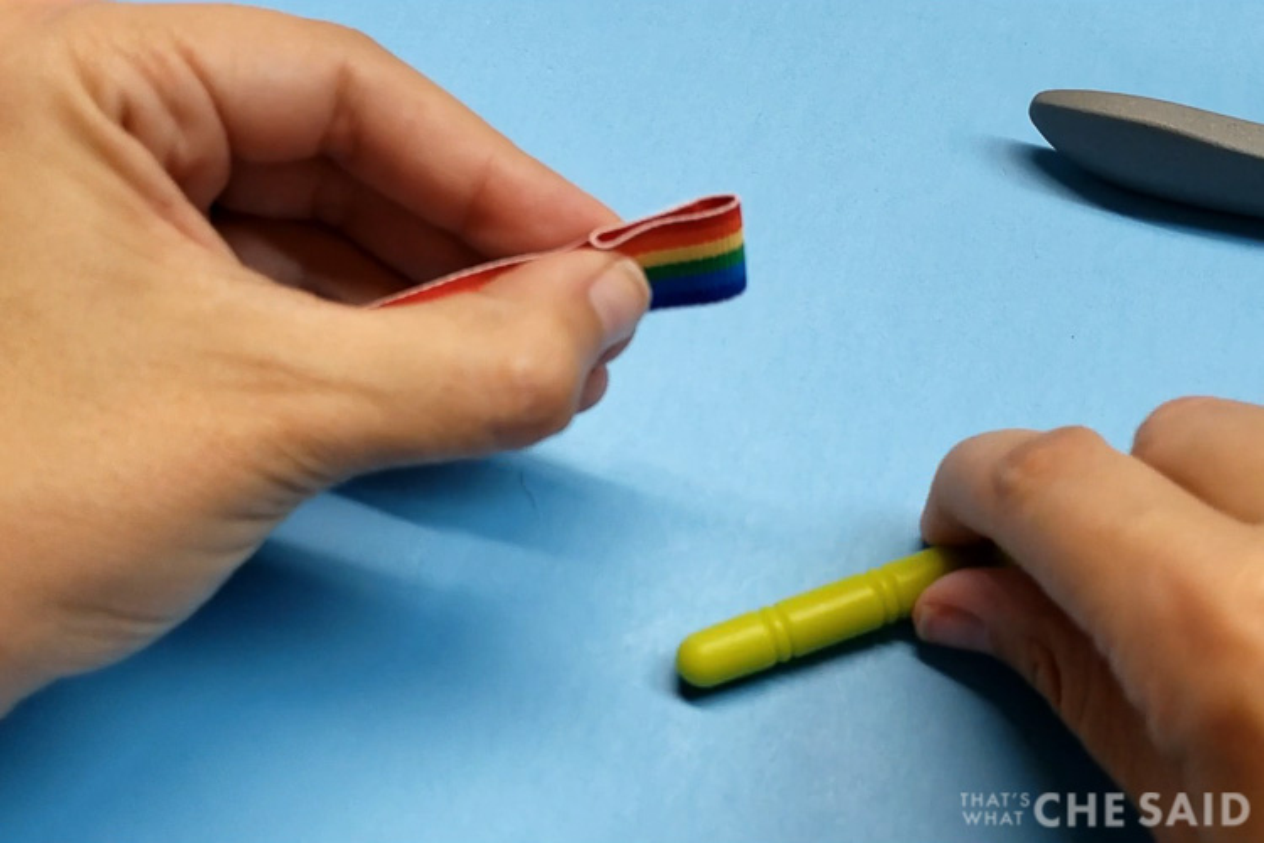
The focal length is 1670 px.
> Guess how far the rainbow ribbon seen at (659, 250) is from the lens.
26.1 centimeters.
